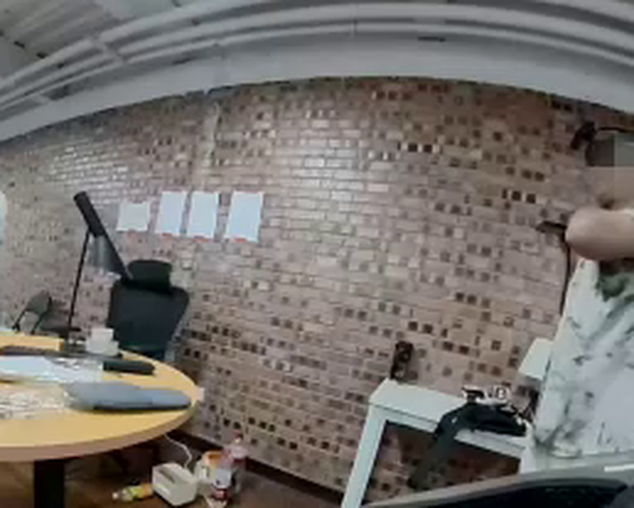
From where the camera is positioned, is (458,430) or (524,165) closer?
(458,430)

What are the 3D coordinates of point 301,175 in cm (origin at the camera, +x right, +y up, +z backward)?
(-8.6, 45.7, -224.0)

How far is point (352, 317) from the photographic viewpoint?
1984 mm

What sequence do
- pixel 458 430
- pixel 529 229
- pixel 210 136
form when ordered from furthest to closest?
pixel 210 136 → pixel 529 229 → pixel 458 430

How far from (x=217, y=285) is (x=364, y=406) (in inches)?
44.75

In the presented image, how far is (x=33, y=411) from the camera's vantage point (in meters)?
0.482

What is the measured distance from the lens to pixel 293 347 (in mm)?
2034

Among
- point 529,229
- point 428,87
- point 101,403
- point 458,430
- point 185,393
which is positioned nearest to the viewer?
point 101,403

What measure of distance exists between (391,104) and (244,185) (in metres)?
0.970

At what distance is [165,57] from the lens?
275.4 centimetres

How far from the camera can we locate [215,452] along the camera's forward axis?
183.0cm

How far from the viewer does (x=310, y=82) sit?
2366 mm

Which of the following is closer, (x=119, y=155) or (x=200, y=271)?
(x=200, y=271)

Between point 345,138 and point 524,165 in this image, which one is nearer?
point 524,165

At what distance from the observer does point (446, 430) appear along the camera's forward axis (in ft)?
3.834

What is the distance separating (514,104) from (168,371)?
85.93 inches

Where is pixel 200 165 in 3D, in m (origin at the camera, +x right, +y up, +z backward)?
(-0.748, 0.613, -2.463)

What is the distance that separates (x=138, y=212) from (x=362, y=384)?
1941 millimetres

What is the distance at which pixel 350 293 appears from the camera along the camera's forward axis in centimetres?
201.9

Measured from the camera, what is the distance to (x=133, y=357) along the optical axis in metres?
1.164

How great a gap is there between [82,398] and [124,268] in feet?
2.083

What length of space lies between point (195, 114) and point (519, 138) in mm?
1991

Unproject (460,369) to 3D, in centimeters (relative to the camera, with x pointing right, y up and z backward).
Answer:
(73.8, -54.0, -179.4)
